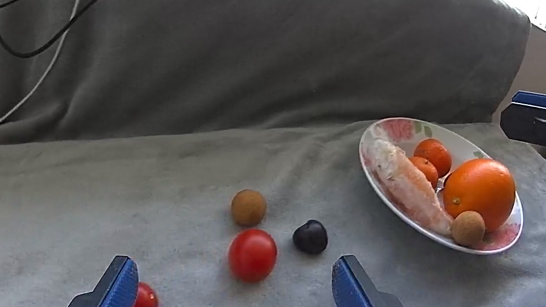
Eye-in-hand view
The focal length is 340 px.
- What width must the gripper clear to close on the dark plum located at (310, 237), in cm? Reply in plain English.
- The width across the dark plum located at (310, 237) works out to 2.5 cm.
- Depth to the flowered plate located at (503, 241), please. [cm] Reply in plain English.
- Looking through the camera, the flowered plate located at (503, 241) is about 21.2 cm away.
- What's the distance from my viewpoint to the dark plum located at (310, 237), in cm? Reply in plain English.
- From where the picture was taken, the dark plum located at (310, 237) is about 22.6 cm away.
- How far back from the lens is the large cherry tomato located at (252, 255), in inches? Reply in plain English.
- The large cherry tomato located at (252, 255) is at a depth of 7.9 in.
